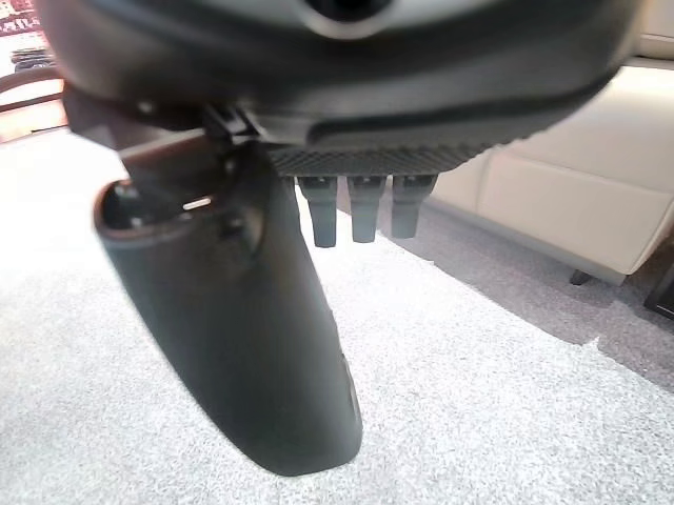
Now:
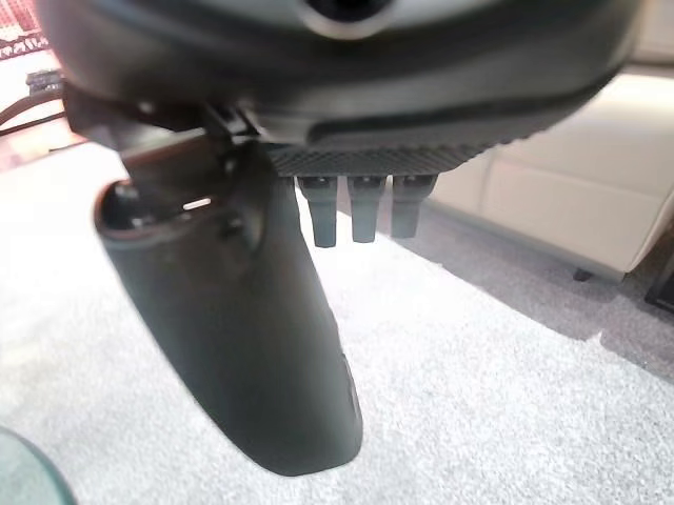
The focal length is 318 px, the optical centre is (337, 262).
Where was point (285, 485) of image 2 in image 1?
[250, 490]
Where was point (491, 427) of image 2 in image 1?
[481, 433]
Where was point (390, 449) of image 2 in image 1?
[369, 454]
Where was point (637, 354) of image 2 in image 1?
[636, 361]
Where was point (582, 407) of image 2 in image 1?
[579, 415]
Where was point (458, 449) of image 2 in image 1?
[445, 456]
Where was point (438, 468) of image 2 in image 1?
[422, 476]
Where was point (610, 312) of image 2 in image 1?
[607, 318]
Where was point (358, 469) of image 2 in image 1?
[334, 475]
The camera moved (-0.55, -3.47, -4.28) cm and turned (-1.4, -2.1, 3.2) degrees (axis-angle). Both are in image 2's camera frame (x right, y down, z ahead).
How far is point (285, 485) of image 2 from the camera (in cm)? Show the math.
In image 1: (250, 490)
Lens distortion: small
With the camera's turn undone = (250, 490) rotated by (1.4, 2.1, -3.2) degrees = (276, 481)
Disparity in x = 276 − 285 = -9 px, too small to triangulate
Depth by eye ≈ 45.3 cm
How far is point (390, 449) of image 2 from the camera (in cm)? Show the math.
In image 1: (369, 454)
Lens distortion: small
With the camera's turn undone = (369, 454) rotated by (1.4, 2.1, -3.2) degrees = (391, 442)
Disparity in y = 442 − 449 = -7 px, too small to triangulate
Depth by eye ≈ 46.2 cm
